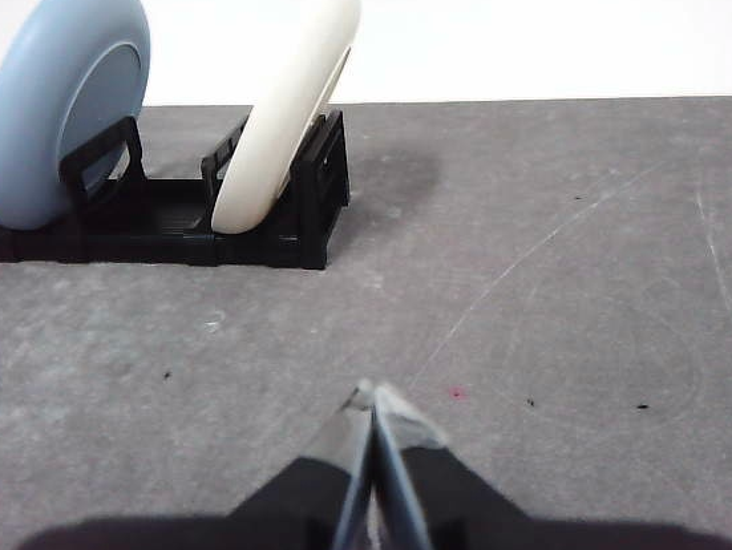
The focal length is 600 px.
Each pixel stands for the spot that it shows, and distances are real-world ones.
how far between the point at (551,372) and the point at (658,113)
approx. 46.1cm
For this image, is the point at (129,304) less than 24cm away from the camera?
no
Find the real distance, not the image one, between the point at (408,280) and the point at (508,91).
approx. 42.9cm
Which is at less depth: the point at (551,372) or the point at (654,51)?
the point at (551,372)
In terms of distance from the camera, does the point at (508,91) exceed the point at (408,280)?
yes
